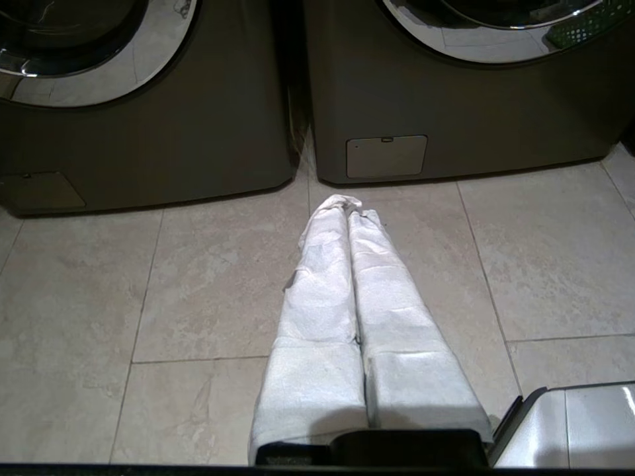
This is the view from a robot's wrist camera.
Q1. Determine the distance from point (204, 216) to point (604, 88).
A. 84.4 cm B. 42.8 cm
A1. A. 84.4 cm

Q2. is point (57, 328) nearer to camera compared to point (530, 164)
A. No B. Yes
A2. B. Yes

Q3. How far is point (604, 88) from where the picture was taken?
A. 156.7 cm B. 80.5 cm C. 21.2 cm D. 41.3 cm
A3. B. 80.5 cm

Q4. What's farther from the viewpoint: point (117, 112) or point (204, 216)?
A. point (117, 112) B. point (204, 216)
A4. B. point (204, 216)

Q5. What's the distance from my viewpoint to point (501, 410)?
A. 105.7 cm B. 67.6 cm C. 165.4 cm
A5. B. 67.6 cm

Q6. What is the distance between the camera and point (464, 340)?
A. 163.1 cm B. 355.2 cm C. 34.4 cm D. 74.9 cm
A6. D. 74.9 cm

